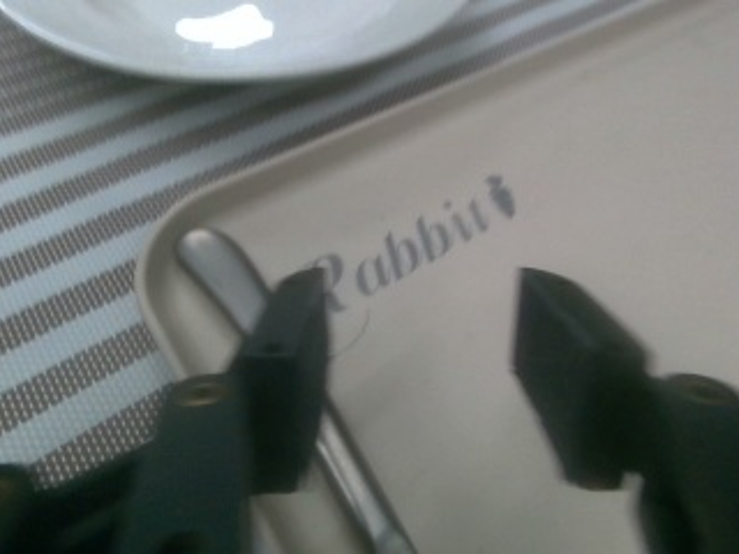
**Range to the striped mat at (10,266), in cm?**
The striped mat at (10,266) is at a depth of 15.5 cm.

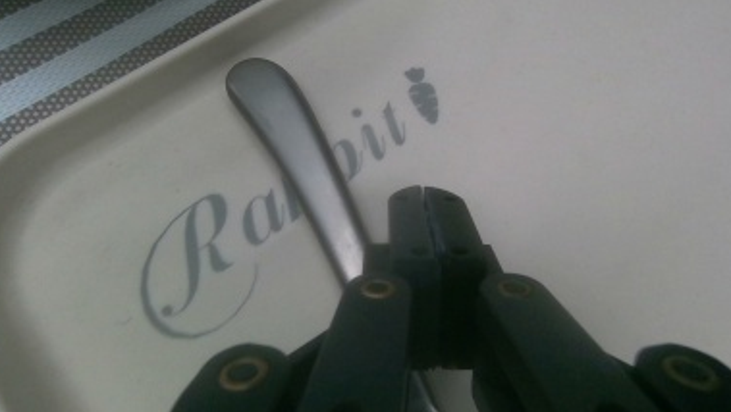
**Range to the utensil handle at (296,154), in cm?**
The utensil handle at (296,154) is at a depth of 11.5 cm.

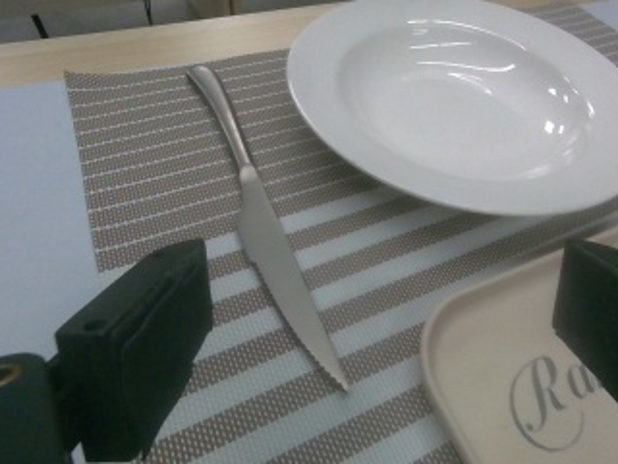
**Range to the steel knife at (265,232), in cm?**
The steel knife at (265,232) is at a depth of 20.4 cm.

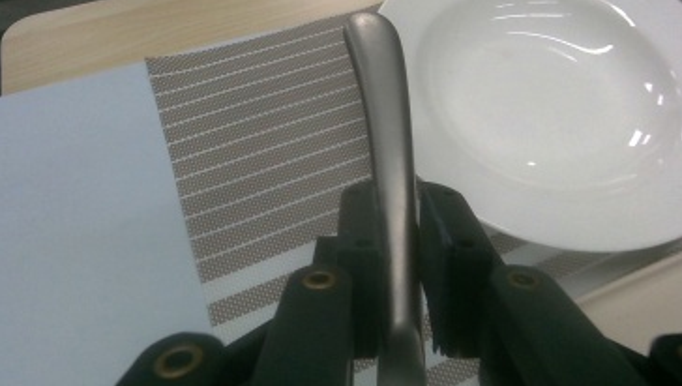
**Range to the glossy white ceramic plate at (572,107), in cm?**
The glossy white ceramic plate at (572,107) is at a depth of 24.0 cm.

